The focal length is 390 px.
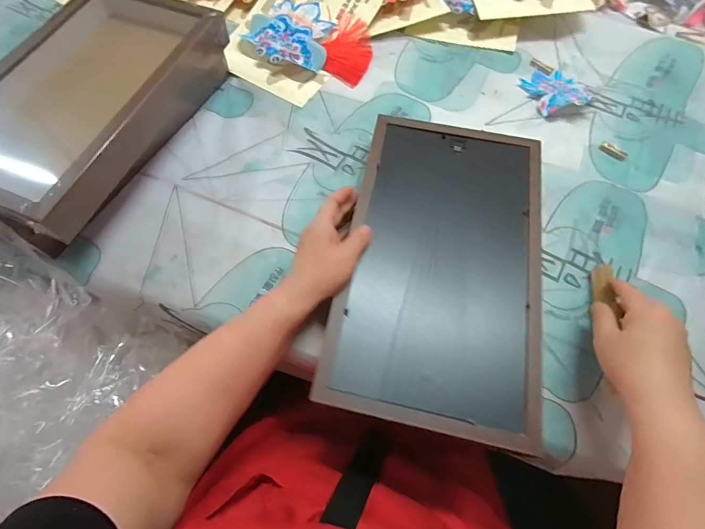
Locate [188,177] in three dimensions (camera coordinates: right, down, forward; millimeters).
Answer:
(-212, -112, 487)

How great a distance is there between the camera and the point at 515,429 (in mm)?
339

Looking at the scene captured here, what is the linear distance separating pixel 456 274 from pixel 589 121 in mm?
346

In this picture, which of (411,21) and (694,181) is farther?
(411,21)

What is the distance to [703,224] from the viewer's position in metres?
0.495

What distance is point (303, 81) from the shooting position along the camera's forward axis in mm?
569

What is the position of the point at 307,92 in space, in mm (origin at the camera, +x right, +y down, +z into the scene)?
(-67, -251, 560)

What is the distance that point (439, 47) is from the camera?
2.033ft

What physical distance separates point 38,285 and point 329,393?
1.192ft

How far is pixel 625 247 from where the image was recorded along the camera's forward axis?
0.477m

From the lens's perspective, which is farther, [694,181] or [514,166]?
[694,181]

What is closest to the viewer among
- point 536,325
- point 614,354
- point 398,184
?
point 614,354

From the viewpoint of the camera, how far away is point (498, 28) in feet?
2.063

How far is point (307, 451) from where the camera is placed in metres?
0.488

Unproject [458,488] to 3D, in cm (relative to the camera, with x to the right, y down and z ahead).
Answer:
(12.4, 26.6, 47.3)

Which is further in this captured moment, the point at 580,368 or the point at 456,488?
the point at 456,488

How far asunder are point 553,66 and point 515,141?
0.228 m

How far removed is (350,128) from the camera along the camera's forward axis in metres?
0.537

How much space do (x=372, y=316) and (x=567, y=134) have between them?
0.397 meters

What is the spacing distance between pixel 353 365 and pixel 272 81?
43.6cm

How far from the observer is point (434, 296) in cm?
39.8

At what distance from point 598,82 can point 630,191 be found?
19.7cm

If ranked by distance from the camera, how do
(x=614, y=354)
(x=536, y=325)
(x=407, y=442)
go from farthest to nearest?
(x=407, y=442)
(x=536, y=325)
(x=614, y=354)
